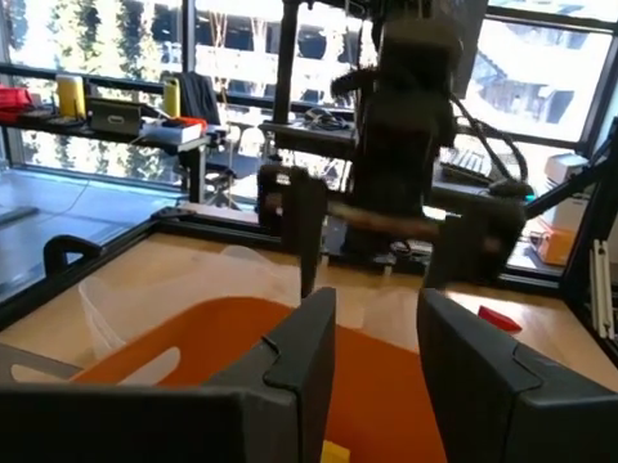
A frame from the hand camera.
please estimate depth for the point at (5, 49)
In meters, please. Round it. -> The camera is 3.54 meters from the point at (5, 49).
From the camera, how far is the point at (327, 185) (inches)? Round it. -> Looks like 12 inches.
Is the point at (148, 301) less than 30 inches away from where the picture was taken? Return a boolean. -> true
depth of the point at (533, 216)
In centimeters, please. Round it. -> The camera is 66 centimeters from the point at (533, 216).
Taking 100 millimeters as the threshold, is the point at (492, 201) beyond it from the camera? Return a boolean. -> true
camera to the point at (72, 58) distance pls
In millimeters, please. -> It's roughly 3480 millimeters from the lens.
